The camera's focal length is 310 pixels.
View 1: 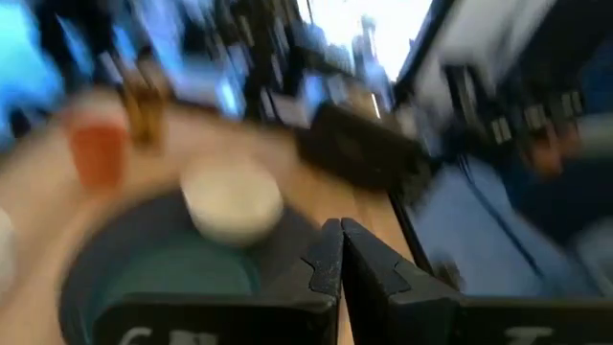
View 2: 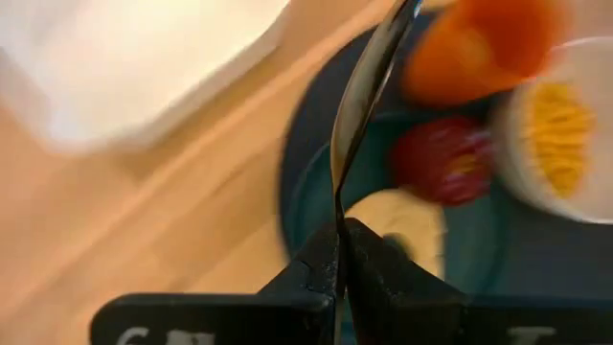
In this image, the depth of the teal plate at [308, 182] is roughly 27.1 cm.
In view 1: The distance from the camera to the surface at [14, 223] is 41.9 cm.
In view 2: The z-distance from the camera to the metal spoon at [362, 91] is 10.3 cm.
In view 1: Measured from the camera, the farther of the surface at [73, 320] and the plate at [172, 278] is the plate at [172, 278].
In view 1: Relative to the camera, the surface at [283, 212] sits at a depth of 58.3 cm.
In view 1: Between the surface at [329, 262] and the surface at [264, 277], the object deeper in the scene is the surface at [264, 277].
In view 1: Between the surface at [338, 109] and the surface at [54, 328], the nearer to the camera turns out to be the surface at [54, 328].
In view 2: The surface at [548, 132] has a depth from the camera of 29.2 cm.
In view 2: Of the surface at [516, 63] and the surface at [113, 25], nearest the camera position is the surface at [516, 63].
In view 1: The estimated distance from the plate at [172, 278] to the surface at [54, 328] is 12.6 cm.
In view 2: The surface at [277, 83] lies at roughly 28.7 cm from the camera.
